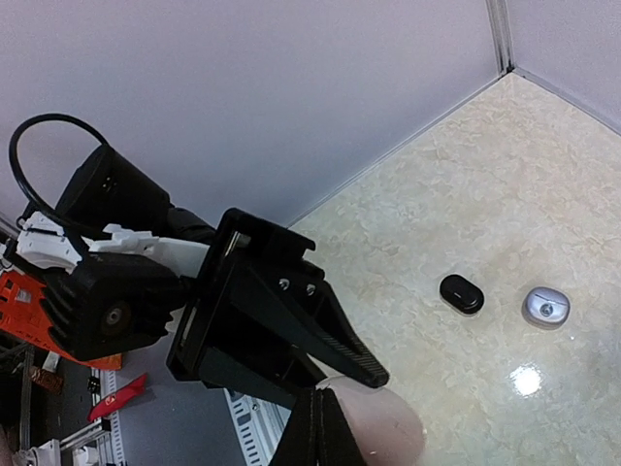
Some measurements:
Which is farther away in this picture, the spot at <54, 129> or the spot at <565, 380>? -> the spot at <54, 129>
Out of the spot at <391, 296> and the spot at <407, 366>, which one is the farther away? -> the spot at <391, 296>
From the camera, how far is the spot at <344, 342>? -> 14.8cm
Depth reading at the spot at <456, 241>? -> 46.4cm
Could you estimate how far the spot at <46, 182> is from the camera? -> 43.1cm
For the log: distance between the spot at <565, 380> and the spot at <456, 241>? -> 25.6cm
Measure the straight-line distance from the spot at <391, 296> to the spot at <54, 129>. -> 58.1cm
